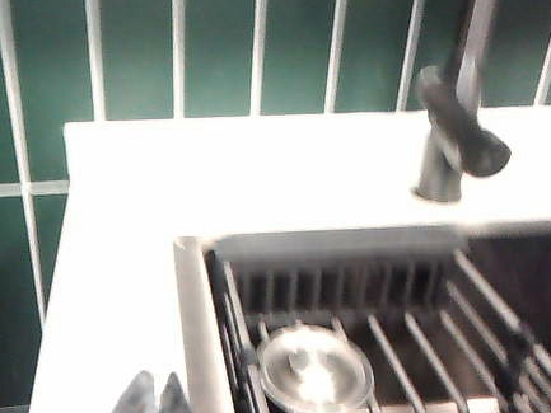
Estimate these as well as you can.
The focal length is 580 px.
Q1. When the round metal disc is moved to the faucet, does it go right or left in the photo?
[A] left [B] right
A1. B

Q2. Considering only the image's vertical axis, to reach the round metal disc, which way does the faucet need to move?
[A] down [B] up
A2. A

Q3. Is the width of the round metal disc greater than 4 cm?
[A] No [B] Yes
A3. B

